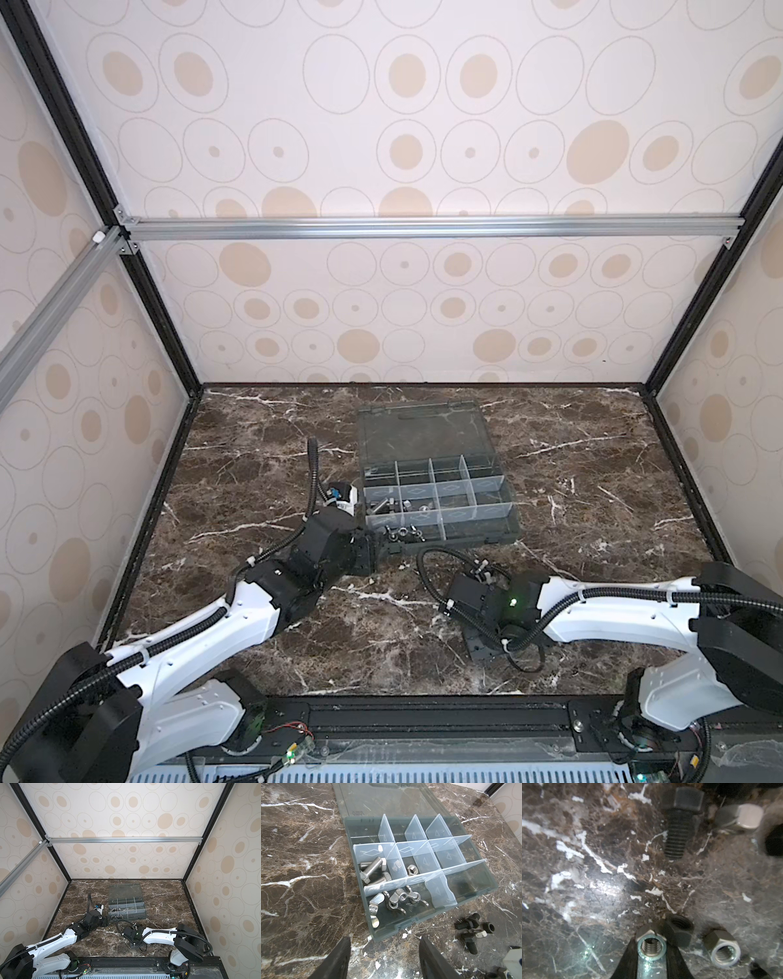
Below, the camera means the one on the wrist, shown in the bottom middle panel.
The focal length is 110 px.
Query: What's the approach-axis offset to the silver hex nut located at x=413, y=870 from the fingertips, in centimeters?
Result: 16.9
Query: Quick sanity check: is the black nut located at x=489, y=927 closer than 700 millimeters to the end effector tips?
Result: yep
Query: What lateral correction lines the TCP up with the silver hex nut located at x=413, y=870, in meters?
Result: 0.065 right
